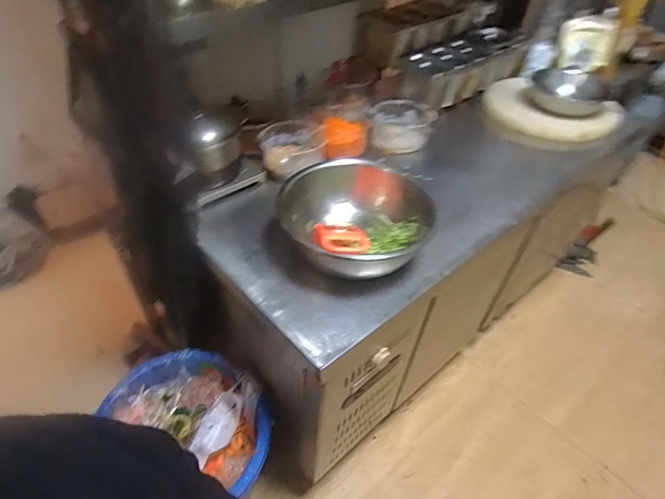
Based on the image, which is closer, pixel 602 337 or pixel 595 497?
pixel 595 497

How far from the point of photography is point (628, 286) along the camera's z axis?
2090 mm

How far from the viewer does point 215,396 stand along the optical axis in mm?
1103

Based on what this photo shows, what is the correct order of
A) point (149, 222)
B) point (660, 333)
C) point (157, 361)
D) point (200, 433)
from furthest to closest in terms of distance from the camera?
point (660, 333) → point (157, 361) → point (200, 433) → point (149, 222)

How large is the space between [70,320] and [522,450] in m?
1.833

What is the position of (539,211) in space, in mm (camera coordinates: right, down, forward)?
(559, -105, 1233)

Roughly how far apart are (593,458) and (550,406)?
0.628 ft

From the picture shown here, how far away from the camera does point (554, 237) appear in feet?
5.945

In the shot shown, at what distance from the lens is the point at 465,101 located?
157.9cm

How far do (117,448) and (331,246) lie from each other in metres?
0.472

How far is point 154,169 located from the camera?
31.86 inches

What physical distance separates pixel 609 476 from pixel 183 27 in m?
1.767

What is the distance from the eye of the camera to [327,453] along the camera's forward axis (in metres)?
1.131

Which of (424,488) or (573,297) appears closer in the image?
(424,488)

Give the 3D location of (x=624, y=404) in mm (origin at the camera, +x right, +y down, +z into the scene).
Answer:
(1032, 553, 1639)

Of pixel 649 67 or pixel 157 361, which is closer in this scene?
pixel 157 361

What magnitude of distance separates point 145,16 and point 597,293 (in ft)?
6.816

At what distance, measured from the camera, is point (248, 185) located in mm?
1133

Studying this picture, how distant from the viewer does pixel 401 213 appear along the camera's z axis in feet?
3.338

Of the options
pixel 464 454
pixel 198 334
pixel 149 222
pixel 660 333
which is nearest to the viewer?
pixel 149 222

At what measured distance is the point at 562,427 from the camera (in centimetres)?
157.7

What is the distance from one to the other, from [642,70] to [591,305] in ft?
3.328

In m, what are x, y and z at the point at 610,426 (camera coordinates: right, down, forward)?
(0.952, 0.610, 1.584)
